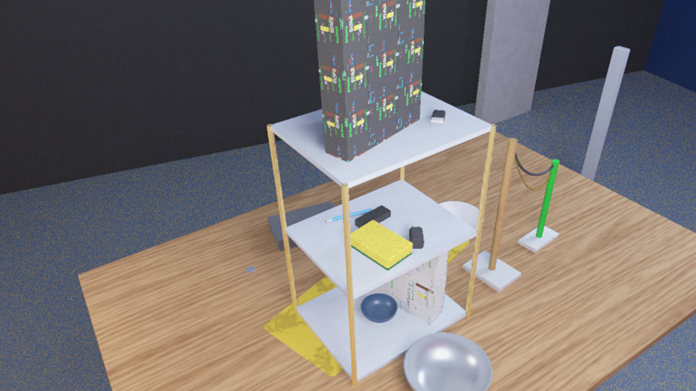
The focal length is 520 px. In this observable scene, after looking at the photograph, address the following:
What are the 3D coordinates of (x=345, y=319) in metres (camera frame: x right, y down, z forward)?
(-0.006, 0.294, 1.214)

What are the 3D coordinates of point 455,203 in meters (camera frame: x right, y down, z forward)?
(0.321, 0.023, 1.538)

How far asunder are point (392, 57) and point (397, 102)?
86 millimetres

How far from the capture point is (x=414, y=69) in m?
0.900

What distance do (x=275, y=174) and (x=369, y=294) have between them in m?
0.429

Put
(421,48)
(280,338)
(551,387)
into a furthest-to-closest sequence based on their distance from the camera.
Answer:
1. (280,338)
2. (551,387)
3. (421,48)

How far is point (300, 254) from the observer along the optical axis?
143.1 centimetres

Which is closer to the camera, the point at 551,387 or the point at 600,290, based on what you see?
the point at 551,387

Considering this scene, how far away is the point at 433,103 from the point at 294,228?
0.390m

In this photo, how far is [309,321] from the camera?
1214 mm

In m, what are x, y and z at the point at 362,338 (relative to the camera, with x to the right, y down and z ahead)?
(0.033, 0.326, 1.165)

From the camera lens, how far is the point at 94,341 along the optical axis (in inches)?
88.49

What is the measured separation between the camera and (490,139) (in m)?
0.953

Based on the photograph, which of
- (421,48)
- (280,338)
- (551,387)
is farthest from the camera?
(280,338)

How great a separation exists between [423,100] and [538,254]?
2.020 feet

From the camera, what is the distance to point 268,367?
3.681 ft

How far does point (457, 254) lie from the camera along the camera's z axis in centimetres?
140.5

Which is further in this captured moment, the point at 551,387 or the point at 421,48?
the point at 551,387

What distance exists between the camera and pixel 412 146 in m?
0.890

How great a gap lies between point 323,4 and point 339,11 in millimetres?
31

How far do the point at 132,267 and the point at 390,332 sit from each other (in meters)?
0.737

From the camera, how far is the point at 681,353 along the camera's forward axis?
2.071 meters
